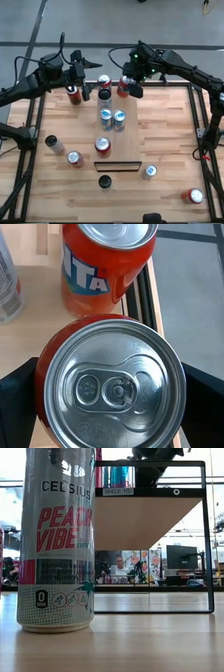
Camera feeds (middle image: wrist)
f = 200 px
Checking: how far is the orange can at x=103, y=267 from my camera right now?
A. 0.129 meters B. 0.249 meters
A
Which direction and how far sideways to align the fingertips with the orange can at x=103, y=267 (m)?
0.002 meters to the left
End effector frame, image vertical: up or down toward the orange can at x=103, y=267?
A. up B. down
A
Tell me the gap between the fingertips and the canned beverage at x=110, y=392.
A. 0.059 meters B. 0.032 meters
B
